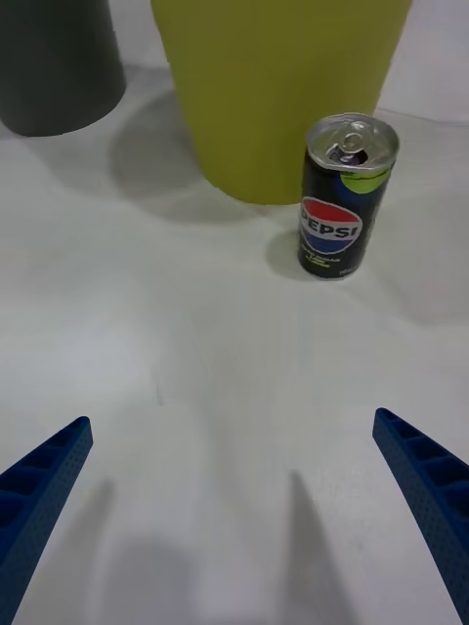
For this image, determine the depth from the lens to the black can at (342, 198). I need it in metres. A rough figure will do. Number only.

0.22

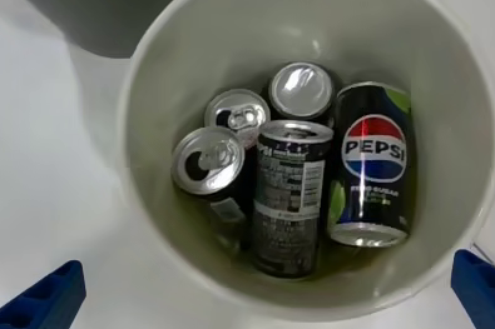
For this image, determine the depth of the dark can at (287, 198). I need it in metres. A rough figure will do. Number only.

0.33

